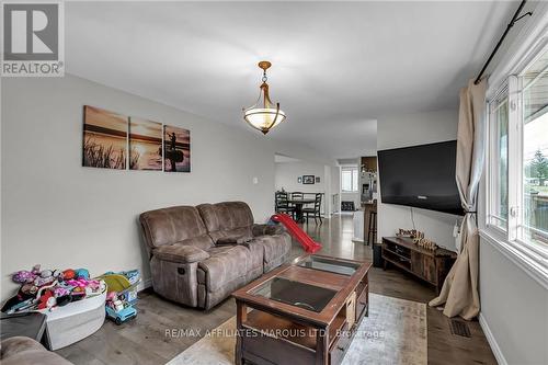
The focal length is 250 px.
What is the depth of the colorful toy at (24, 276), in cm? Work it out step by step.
Edges: (10, 278), (35, 274)
Real size ≈ 21.1 cm
Apparent size = √((35 - 10)² + (278 - 274)²) = 25 px
Distance from the camera = focal length × real size / apparent size = 250 × 21.1 / 25 = 211.0 cm
